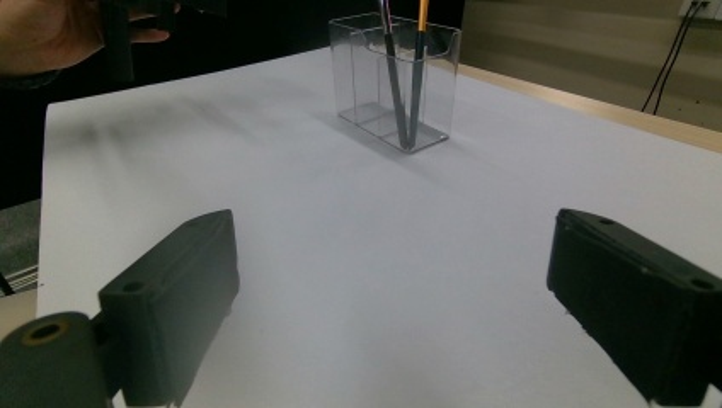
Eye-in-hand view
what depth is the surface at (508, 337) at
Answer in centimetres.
18.8 centimetres.
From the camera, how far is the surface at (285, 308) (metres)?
I'd say 0.211 metres.
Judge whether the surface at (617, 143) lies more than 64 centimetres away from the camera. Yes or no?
No.
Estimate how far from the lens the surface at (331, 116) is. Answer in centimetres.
Somewhere near 42.5 centimetres.
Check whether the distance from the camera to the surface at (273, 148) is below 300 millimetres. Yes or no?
No.
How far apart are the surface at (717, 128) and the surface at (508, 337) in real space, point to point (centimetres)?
About 145.6 centimetres.
